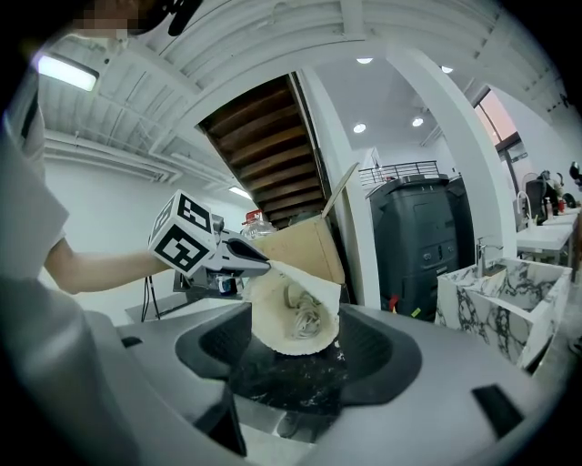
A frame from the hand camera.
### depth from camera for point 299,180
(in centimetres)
226.8 centimetres.

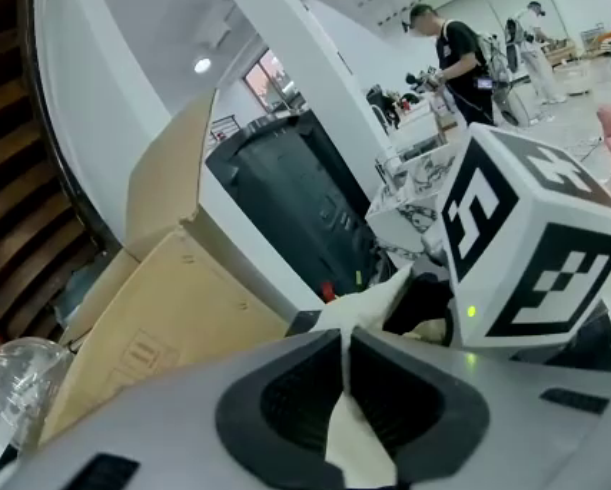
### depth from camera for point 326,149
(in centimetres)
126.5 centimetres.

